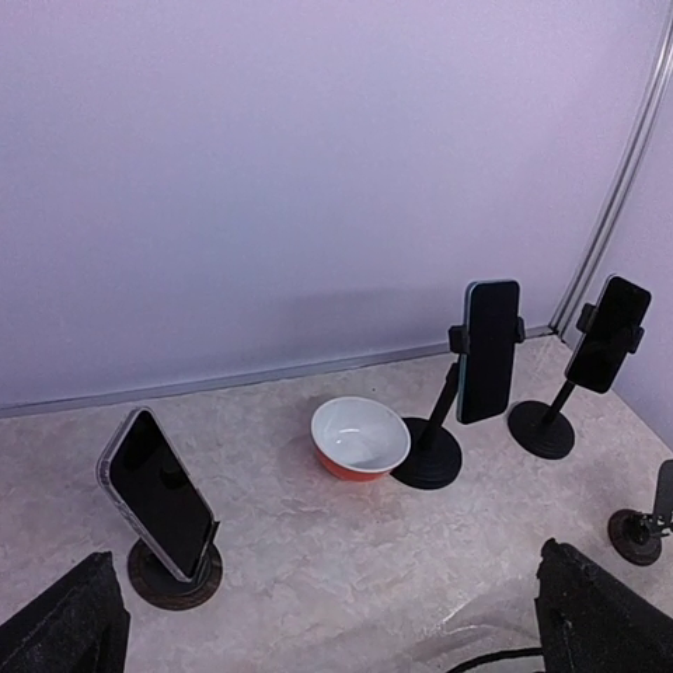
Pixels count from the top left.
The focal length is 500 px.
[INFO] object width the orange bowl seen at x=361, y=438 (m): 0.113
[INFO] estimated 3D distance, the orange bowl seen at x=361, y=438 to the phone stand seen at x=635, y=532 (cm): 40.8
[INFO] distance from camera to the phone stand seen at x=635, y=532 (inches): 21.5
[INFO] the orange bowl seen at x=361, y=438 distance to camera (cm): 60.4
